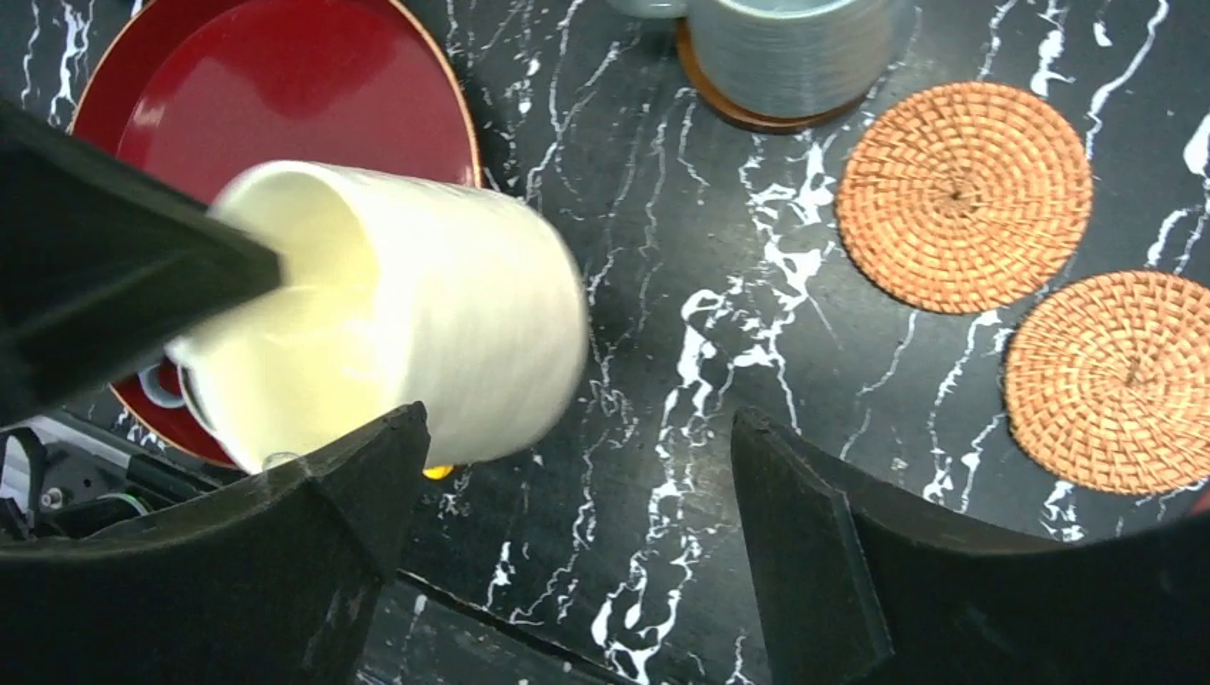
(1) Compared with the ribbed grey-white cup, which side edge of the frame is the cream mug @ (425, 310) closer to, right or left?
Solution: left
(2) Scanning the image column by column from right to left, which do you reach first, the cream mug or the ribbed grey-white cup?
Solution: the ribbed grey-white cup
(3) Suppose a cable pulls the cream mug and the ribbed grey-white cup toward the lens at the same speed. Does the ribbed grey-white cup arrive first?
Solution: no
